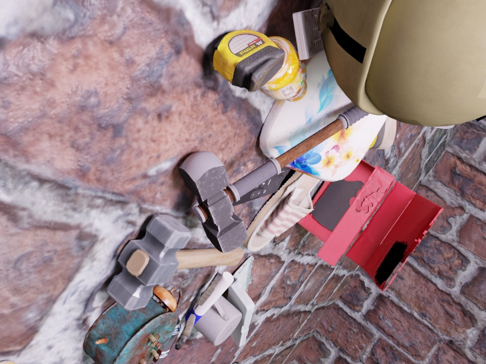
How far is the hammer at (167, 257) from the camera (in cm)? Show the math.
Edges: (120, 304), (241, 248)
True span parallel to the image plane ≈ 20.2 cm
Span in pixels = √((241 − 120)² + (304 − 248)²) = 133 px
Focal length ≈ 470 px
Distance = focal length × true span ÷ span in pixels = 470 × 20.2 ÷ 133 = 71.4 cm
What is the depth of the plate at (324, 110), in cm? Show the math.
Edges: (331, 70), (263, 153)
True span parallel to the image plane ≈ 16.2 cm
Span in pixels = √((331 − 263)² + (153 − 70)²) = 107 px
Distance = focal length × true span ÷ span in pixels = 470 × 16.2 ÷ 107 = 71.2 cm
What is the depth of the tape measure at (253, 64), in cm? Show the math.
Edges: (223, 35), (271, 78)
True span parallel to the image plane ≈ 6.7 cm
Span in pixels = √((271 − 223)² + (78 − 35)²) = 64 px
Distance = focal length × true span ÷ span in pixels = 470 × 6.7 ÷ 64 = 49.2 cm
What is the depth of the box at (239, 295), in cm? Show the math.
Edges: (240, 265), (241, 346)
True span parallel to the image plane ≈ 17.3 cm
Span in pixels = √((241 − 240)² + (346 − 265)²) = 81 px
Distance = focal length × true span ÷ span in pixels = 470 × 17.3 ÷ 81 = 100.4 cm
